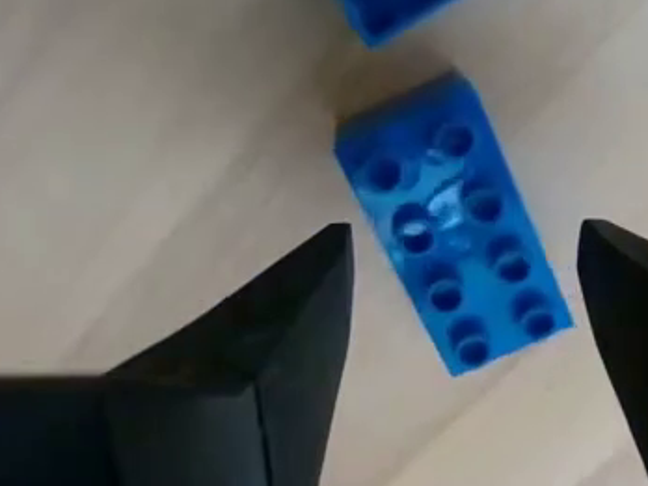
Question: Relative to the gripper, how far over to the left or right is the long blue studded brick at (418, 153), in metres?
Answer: 0.007 metres left or so.

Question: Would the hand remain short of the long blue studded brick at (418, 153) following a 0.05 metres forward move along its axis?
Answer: No

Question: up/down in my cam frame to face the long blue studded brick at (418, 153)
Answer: Up, as the camera sees it.

